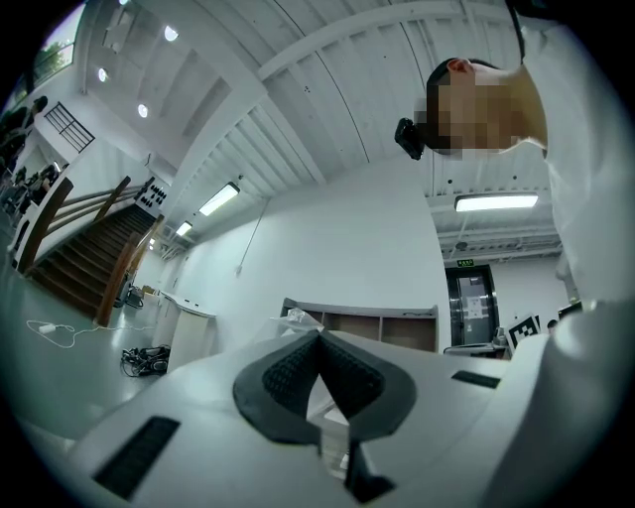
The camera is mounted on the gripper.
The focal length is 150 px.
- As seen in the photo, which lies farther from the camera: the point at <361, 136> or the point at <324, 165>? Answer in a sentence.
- Between the point at <324, 165> and the point at <361, 136>, the one that lies farther from the camera is the point at <324, 165>.
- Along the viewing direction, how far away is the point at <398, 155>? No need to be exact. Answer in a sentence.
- From the look of it, the point at <398, 155> is 1.3 meters from the camera.
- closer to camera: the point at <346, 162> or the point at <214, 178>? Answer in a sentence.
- Between the point at <346, 162> and the point at <214, 178>, the one more in the foreground is the point at <346, 162>.
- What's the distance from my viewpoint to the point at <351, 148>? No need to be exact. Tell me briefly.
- The point at <351, 148> sits 1.4 meters from the camera.
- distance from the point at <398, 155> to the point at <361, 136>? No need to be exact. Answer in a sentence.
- The point at <398, 155> and the point at <361, 136> sit about 0.4 meters from each other.
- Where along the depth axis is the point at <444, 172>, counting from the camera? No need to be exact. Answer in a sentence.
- The distance from the camera to the point at <444, 172> is 1.3 meters.
